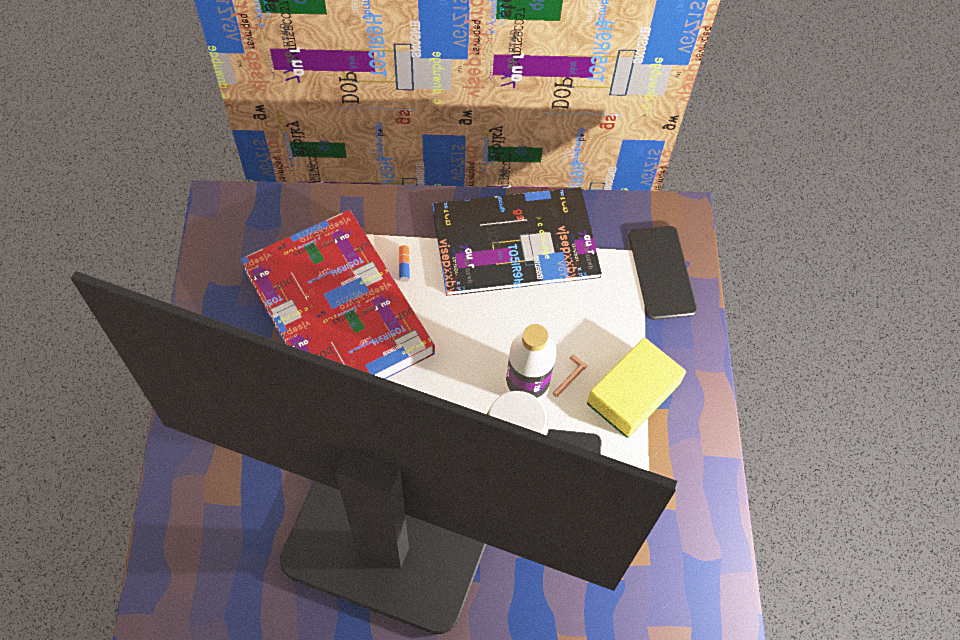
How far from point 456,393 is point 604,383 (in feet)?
0.614

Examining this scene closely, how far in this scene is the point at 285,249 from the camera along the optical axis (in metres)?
1.352

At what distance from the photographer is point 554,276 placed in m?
1.365

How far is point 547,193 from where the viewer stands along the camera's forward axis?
142.9cm

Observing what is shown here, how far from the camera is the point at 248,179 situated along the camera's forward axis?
6.086 feet

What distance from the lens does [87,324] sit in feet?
6.973

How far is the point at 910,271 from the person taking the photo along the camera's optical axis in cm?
224.9

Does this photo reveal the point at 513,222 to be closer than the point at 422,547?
No

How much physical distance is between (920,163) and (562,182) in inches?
41.00

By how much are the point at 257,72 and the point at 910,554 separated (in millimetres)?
1483

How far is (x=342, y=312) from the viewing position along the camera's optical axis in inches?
51.56

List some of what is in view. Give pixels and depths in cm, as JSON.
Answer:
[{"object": "hex key", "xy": [571, 376], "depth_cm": 130.0}, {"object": "sponge", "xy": [635, 387], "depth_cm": 126.0}]

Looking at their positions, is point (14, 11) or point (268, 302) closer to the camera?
point (268, 302)

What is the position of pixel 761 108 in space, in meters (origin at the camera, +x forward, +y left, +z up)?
(2.456, -0.680, 0.511)

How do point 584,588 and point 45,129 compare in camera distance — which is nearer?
point 584,588

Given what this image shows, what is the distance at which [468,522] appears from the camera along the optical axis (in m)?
1.021

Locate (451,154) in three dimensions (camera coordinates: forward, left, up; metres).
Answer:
(1.786, 0.050, 0.291)

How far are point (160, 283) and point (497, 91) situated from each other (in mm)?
938
